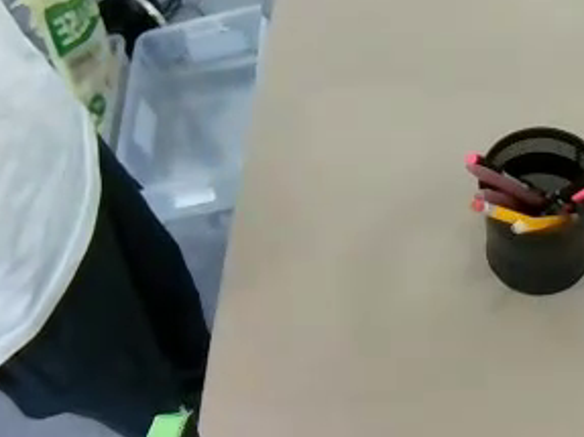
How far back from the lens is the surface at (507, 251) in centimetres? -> approximately 48.5 cm
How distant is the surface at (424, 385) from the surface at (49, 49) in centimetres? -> approximately 156.5 cm
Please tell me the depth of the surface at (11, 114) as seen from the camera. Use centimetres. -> approximately 68.7 cm
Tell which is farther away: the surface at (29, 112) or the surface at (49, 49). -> the surface at (49, 49)
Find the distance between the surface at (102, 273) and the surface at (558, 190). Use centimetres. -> approximately 56.6 cm
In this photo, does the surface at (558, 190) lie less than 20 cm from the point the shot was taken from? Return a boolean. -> false
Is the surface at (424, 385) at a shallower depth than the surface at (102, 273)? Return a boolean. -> true
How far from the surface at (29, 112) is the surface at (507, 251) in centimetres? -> approximately 49.2 cm
